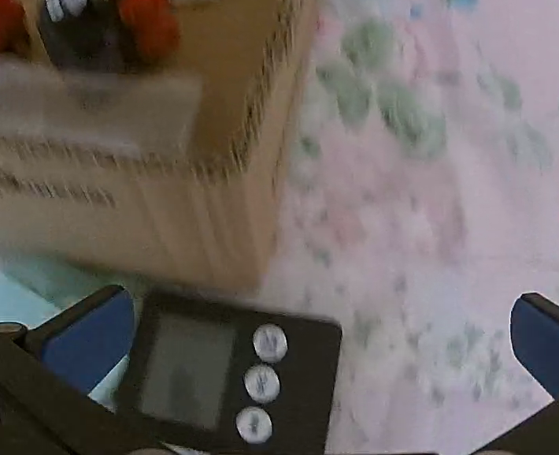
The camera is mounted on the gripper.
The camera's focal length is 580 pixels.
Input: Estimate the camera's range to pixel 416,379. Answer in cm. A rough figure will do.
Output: About 19cm.
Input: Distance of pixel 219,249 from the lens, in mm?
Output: About 169mm.
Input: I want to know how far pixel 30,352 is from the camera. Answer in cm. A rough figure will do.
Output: About 10cm.
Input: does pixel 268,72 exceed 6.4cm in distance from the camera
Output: Yes.
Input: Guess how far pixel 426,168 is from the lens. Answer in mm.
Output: About 233mm.
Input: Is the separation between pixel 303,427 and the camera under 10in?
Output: Yes.
